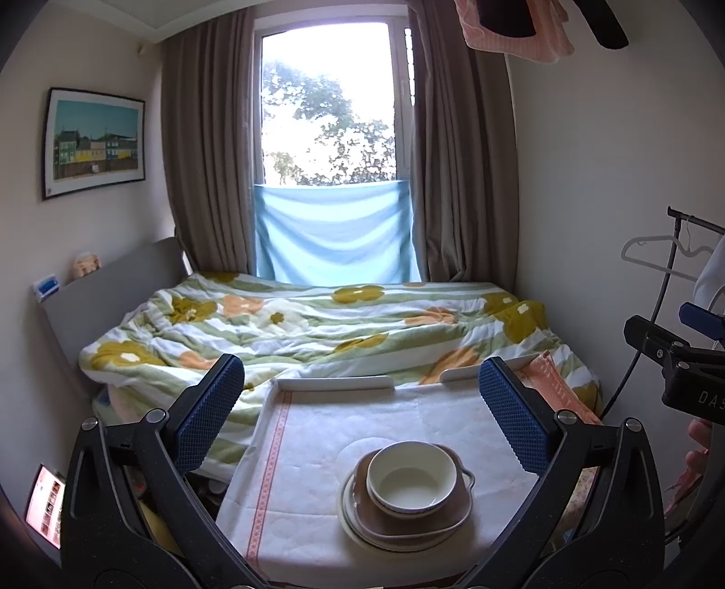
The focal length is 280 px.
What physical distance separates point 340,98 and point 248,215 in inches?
36.65

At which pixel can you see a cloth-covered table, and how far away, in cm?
[317, 435], 46.0 cm

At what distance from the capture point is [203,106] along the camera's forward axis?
122.9 centimetres

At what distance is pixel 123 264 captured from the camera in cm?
99.3

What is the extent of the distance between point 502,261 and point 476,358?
828 mm

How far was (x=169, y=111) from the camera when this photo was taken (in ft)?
3.930

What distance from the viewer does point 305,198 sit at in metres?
1.649

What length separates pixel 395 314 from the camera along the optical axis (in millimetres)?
1247

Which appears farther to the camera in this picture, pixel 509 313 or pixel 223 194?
pixel 223 194

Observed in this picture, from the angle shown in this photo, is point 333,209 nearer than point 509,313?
No

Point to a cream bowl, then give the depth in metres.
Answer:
(411, 478), 0.309 metres

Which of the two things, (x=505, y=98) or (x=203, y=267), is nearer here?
(x=505, y=98)

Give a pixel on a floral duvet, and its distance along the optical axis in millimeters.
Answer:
(317, 326), 1193 millimeters

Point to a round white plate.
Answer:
[351,521]

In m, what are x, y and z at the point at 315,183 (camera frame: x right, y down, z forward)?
(-0.291, -0.583, 1.653)

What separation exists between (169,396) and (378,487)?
0.656 m

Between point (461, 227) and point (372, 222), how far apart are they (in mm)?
549

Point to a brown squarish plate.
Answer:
[408, 521]

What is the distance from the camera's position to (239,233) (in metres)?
1.568

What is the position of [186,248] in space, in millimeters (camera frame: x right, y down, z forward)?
(-1123, -179, 1521)

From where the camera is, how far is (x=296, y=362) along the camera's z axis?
0.971m

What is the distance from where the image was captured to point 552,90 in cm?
85.8
